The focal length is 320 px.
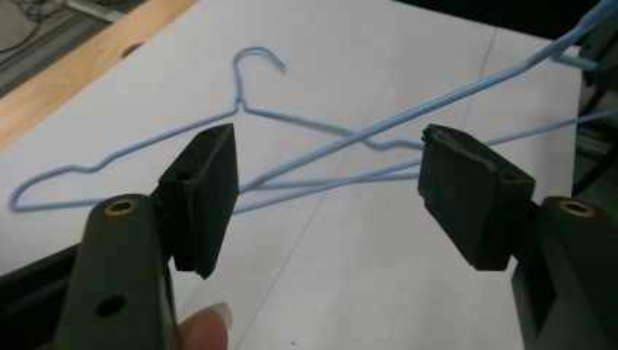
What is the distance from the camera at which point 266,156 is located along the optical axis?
1.006 feet

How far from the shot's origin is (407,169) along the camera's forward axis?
30.0 cm

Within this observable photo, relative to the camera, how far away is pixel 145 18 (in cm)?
46.5

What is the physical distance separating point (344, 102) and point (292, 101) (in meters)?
0.06

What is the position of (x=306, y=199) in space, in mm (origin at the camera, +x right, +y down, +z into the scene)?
(-2, 21, 282)

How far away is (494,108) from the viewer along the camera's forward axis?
1.124ft

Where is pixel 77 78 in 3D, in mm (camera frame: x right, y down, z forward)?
(-290, -122, 394)

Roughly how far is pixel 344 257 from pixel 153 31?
1.365 ft

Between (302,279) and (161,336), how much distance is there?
0.21 metres

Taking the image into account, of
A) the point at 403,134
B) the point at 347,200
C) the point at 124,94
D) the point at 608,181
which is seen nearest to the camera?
the point at 347,200

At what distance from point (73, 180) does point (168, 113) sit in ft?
0.35

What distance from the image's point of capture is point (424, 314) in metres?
0.23

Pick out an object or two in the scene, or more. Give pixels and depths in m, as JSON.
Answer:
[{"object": "table", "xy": [462, 80], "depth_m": 0.365}]

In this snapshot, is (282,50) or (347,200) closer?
(347,200)

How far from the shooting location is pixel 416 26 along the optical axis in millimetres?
420

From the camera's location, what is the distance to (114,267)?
57 mm

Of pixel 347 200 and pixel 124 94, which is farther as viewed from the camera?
pixel 124 94

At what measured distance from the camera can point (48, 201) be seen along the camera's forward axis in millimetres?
276
